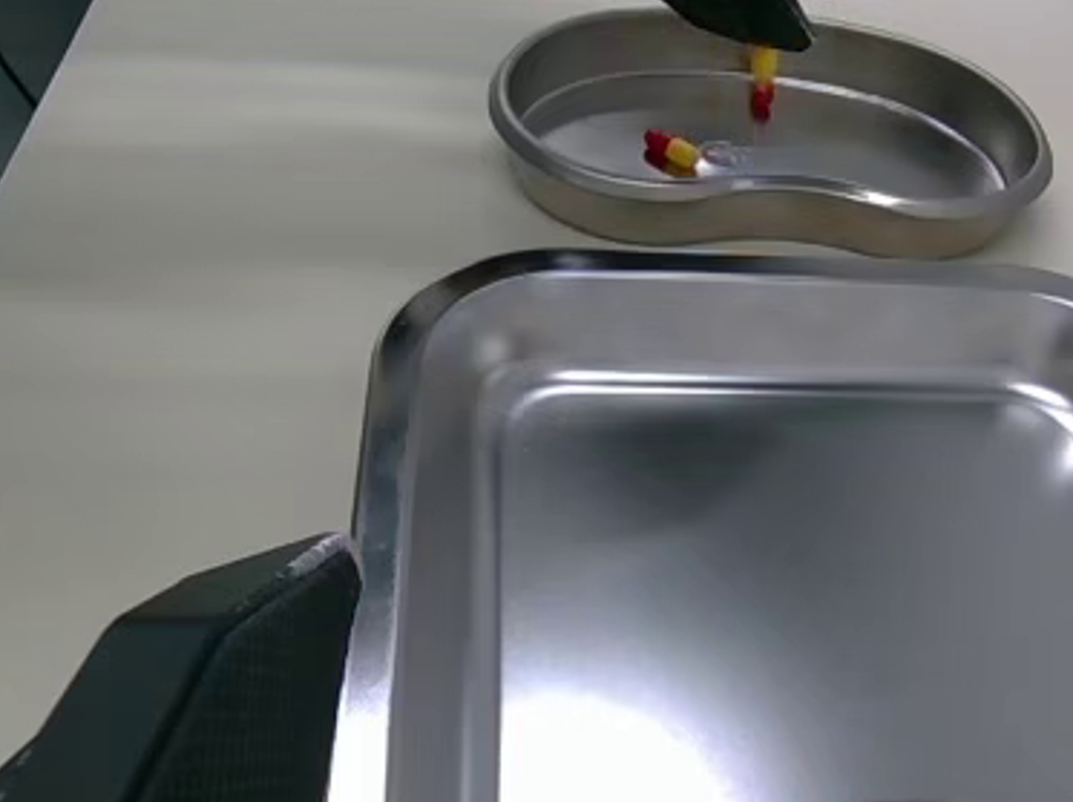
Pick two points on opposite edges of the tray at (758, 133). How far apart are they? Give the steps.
Physical size ≈ 17.8 cm
Edge pixels: (492, 119), (1049, 149)
Size in pixels = √((1049 − 492)² + (149 − 119)²) = 558 px
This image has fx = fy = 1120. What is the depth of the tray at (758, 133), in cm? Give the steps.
Distance from the camera = focal length × physical size ÷ size in pixels = 1120 × 17.8 ÷ 558 = 35.7 cm
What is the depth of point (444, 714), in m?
0.22
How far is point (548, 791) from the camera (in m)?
0.22
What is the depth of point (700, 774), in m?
0.23
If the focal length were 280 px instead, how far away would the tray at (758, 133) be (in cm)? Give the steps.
Distance from the camera = focal length × physical size ÷ size in pixels = 280 × 17.8 ÷ 558 = 8.9 cm
